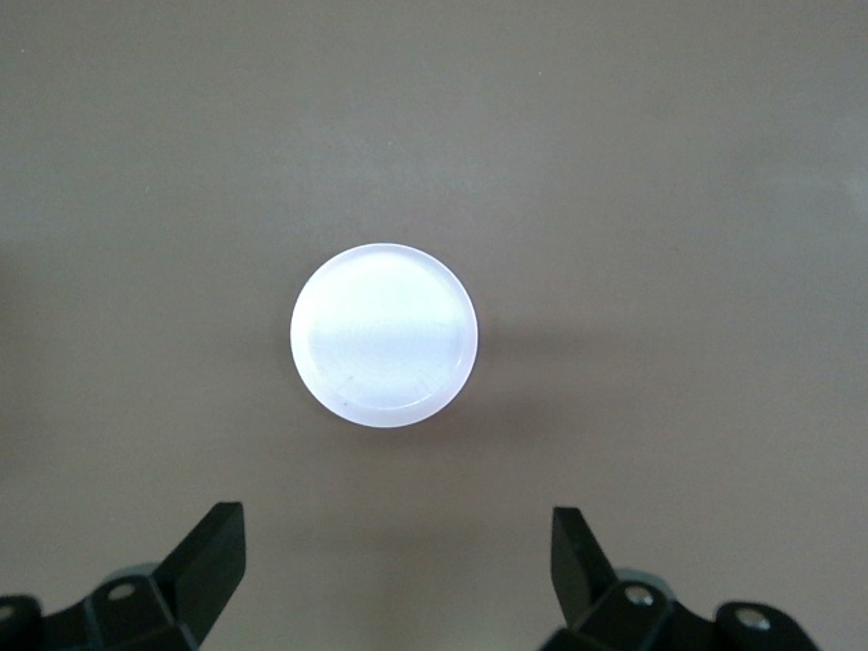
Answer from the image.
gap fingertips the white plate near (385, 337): 374 mm
